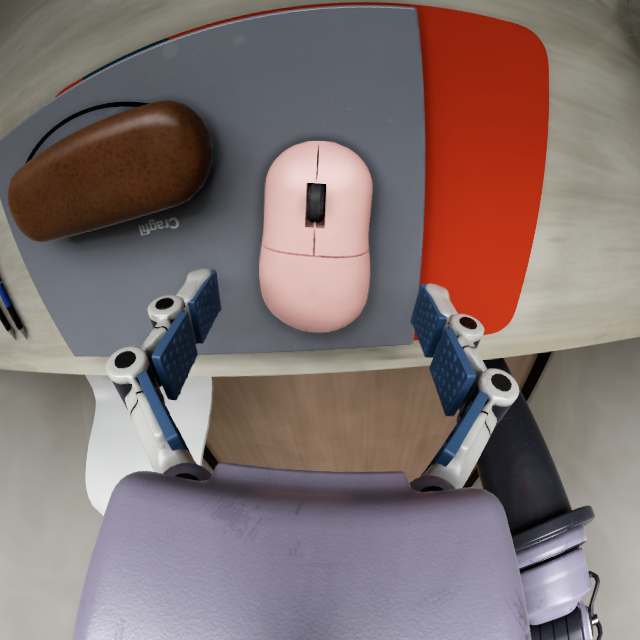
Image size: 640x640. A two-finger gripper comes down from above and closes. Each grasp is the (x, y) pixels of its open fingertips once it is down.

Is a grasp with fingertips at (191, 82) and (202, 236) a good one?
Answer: No

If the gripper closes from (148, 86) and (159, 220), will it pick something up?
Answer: Yes

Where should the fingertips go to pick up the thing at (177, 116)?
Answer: [[90, 97], [118, 232]]

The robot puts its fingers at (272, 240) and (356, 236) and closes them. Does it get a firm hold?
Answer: No

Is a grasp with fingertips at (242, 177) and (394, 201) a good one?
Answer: Yes

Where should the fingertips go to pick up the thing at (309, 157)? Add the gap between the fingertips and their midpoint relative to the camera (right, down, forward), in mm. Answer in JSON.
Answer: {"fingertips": [[245, 239], [386, 240]], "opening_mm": 80, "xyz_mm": [-2, -45, 169]}

